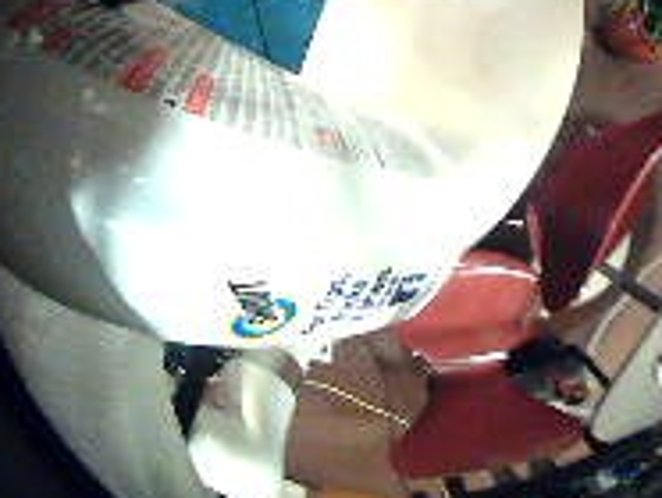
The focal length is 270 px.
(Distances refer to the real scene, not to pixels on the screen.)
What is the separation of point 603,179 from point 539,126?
224mm

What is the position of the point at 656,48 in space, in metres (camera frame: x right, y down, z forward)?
(1.111, -0.602, 0.263)

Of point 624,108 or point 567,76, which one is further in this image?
point 624,108

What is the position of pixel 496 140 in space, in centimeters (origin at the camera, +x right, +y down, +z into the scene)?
(18.5, -11.6, 25.0)

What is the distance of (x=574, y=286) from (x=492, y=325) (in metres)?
0.532

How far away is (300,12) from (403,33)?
13.1 centimetres

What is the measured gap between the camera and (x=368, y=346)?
49.11 inches

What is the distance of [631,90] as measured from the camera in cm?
57.1

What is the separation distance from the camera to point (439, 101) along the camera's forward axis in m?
0.249

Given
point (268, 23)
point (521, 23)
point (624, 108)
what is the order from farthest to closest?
1. point (624, 108)
2. point (268, 23)
3. point (521, 23)

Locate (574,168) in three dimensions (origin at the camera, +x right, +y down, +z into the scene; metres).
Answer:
(0.474, -0.121, 0.373)

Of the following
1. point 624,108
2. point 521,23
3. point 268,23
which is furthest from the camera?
point 624,108

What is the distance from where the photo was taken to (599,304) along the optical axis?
1335 mm

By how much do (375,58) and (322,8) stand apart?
0.091m

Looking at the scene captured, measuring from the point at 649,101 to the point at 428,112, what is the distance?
1.575 metres

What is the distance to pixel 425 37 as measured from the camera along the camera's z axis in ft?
0.730

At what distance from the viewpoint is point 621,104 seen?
62.8 centimetres

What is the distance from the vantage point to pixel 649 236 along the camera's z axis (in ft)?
3.271

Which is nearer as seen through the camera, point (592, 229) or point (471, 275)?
point (592, 229)

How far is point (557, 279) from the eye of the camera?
366 millimetres

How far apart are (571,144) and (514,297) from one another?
75.8cm

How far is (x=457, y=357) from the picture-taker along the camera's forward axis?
0.877m

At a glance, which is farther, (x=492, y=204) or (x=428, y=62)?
(x=492, y=204)
